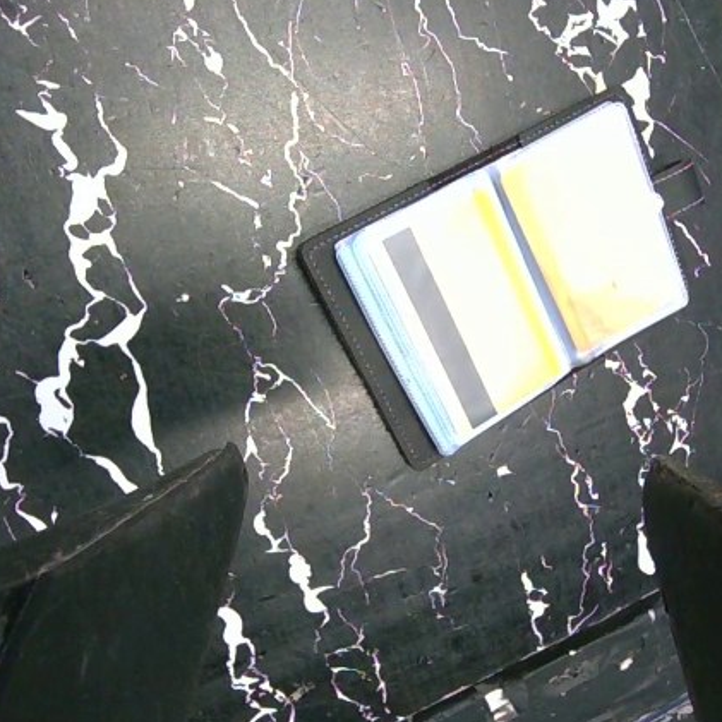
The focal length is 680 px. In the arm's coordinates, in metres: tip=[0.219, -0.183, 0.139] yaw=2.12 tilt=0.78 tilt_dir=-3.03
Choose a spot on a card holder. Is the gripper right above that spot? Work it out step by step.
Card holder: pixel (676, 182)
Spot straight below the gripper: (321, 375)
Error right in the picture ≈ 0.161 m
Error up in the picture ≈ 0.080 m
Picture right, in the arm's axes = (cos(yaw), sin(yaw)) = (cos(2.12), sin(2.12)) = (-0.522, 0.853)
Picture up, in the arm's axes = (-sin(yaw), cos(yaw)) = (-0.853, -0.522)
Move = error right × picture right + error up × picture up = 0.161 × (-0.522, 0.853) + 0.080 × (-0.853, -0.522) = (-0.152, 0.096) m
New position = tip + move = (0.219, -0.183) + (-0.152, 0.096) = (0.067, -0.087) m
Distance to move = √((-0.152)² + 0.096²) = 0.180 m
Lined up (within 0.02 m)? 0.180 ≥ 0.02, so no
